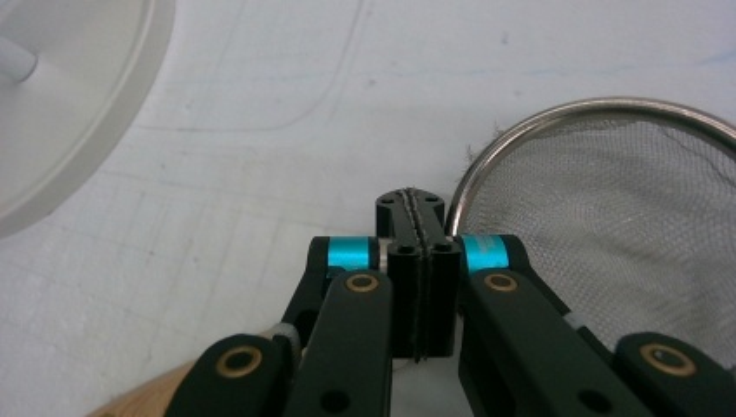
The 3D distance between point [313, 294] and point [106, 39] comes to 20.4 cm.
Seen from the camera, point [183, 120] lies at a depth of 17.2 cm.
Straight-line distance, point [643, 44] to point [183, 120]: 17.4 cm.
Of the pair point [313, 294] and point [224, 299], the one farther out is point [224, 299].
